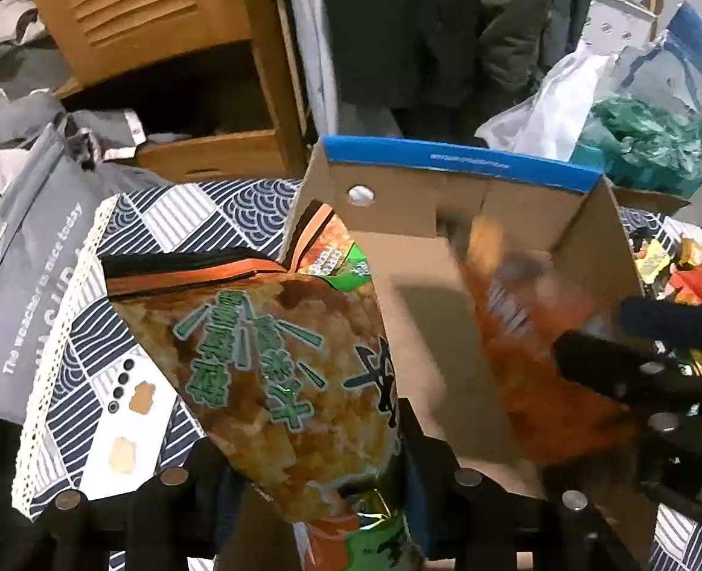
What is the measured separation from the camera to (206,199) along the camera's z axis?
381 mm

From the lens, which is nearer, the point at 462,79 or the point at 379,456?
the point at 379,456

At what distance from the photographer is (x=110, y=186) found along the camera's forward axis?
629 millimetres

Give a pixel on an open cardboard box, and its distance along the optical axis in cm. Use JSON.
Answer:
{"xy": [453, 162], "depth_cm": 25.6}

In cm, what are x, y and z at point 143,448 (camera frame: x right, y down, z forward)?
(-17.4, 13.7, 25.6)

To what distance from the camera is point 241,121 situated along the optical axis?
73.2cm

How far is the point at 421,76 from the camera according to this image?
47.4 centimetres

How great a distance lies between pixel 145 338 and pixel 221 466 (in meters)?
0.04

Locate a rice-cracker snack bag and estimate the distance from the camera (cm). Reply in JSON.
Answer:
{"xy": [273, 368], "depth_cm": 8.1}

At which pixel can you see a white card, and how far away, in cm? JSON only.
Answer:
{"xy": [128, 422], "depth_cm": 26.7}

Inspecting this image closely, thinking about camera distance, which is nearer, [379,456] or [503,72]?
[379,456]

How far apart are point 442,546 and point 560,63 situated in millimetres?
548

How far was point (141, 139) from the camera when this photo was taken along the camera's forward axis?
681mm

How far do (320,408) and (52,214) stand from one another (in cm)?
43.7

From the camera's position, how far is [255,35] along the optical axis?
494mm

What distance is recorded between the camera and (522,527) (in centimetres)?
6.4

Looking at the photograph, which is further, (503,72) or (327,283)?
(503,72)

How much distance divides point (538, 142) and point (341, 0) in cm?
32.0

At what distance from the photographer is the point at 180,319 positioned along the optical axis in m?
0.08

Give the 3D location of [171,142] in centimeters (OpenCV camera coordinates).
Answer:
(-38.6, -32.3, 70.5)
